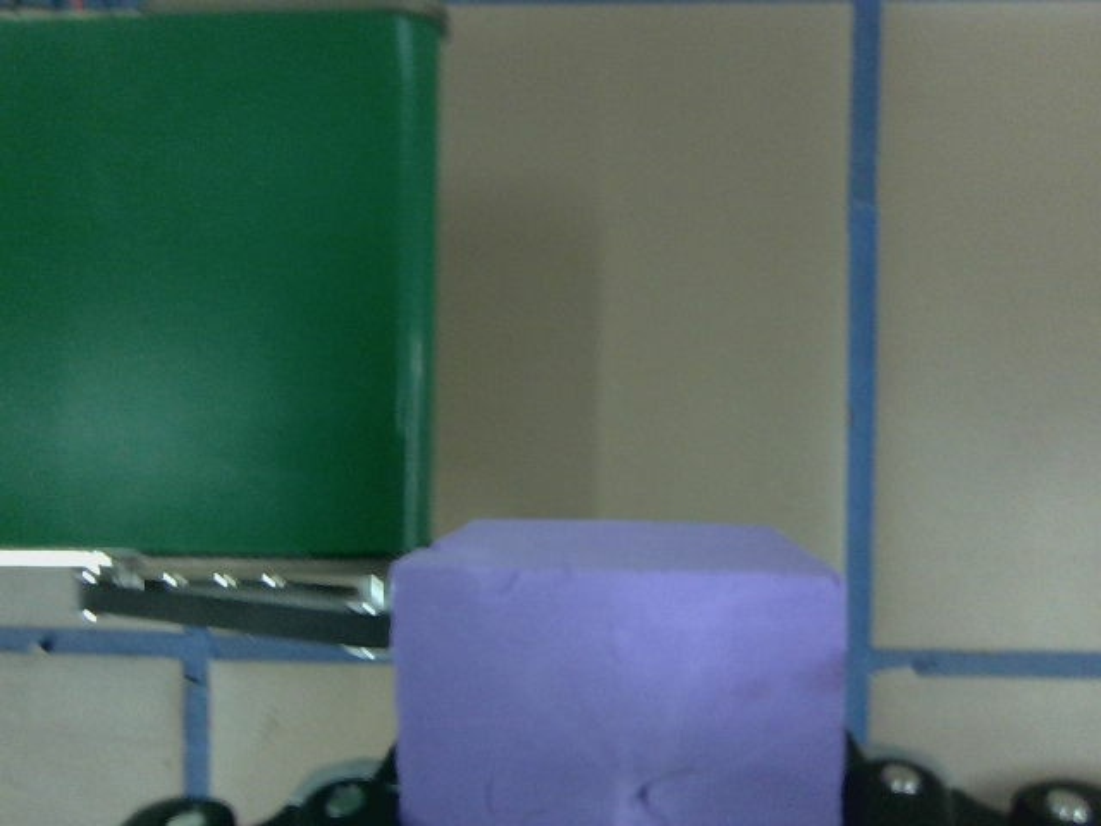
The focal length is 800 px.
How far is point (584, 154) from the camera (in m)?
0.279
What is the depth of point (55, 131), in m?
0.214
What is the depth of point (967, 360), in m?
0.278
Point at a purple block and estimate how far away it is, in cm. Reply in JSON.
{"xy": [620, 663], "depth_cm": 10.7}
